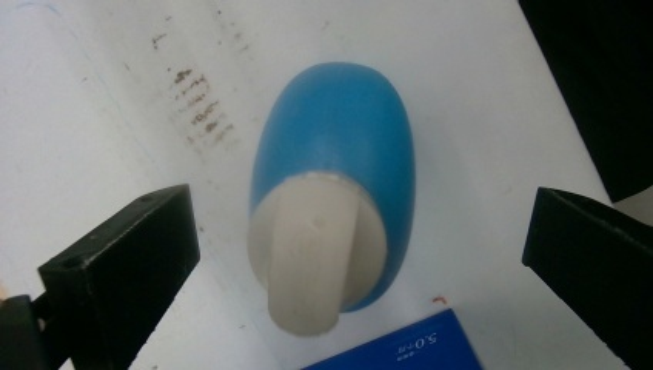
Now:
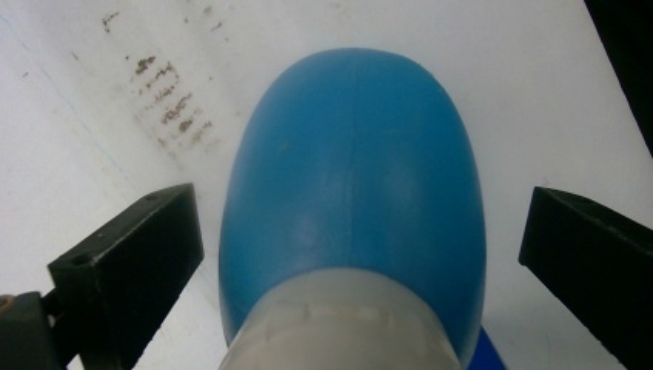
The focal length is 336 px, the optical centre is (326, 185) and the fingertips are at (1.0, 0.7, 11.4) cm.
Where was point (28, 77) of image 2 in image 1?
[86, 82]
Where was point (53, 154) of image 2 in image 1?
[98, 146]
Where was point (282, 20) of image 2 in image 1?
[296, 46]
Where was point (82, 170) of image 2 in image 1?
[120, 160]
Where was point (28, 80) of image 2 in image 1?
[86, 84]
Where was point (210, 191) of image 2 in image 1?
[228, 183]
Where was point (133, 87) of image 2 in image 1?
[171, 93]
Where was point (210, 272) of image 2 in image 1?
[221, 254]
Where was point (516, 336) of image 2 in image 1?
[485, 326]
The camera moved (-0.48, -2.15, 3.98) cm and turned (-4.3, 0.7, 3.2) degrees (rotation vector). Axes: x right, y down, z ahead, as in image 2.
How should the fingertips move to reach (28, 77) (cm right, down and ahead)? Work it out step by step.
Same point in image 1: (86, 82)
Lens distortion: small
Without the rotation = (86, 82) rotated by (4.3, -0.7, -3.2) degrees = (67, 67)
Disparity in x = 67 − 28 = 39 px
Pixels from centre = 67 − 326 = -259 px
Depth = (focal length × move right − pixels from centre × move ahead) ÷ disparity = (336 × (-0.48) − (-259) × 3.98) ÷ 39 = (-161.28 − (-1030.82)) ÷ 39 = 869.54 ÷ 39 = 22.3 cm
Right of the camera ≈ -20.0 cm
Down from the camera ≈ -7.2 cm
From the fingertips = (right, down, depth) − fingertips = (-20.0, -7.2, 22.3) − (1.0, 0.7, 11.4) = (-21.0, -7.9, 10.9) cm
Between the fingers? no
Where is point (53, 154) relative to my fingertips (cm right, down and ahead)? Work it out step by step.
Same point in image 1: (98, 146)
Lens distortion: small
Without the rotation = (98, 146) rotated by (4.3, -0.7, -3.2) degrees = (87, 133)
Disparity in x = 87 − 53 = 34 px
Pixels from centre = 87 − 326 = -239 px
Depth = (focal length × move right − pixels from centre × move ahead) ÷ disparity = (336 × (-0.48) − (-239) × 3.98) ÷ 34 = (-161.28 − (-951.22)) ÷ 34 = 789.94 ÷ 34 = 23.2 cm
Right of the camera ≈ -19.2 cm
Down from the camera ≈ -2.1 cm
From the fingertips = (right, down, depth) − fingertips = (-19.2, -2.1, 23.2) − (1.0, 0.7, 11.4) = (-20.2, -2.8, 11.8) cm
Between the fingers? no
